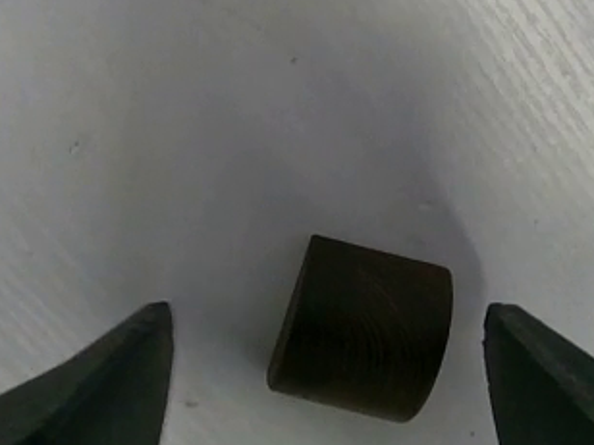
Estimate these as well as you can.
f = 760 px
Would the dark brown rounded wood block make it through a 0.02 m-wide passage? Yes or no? No
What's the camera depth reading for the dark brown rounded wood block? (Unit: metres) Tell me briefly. The range from the camera to the dark brown rounded wood block is 0.141 m.
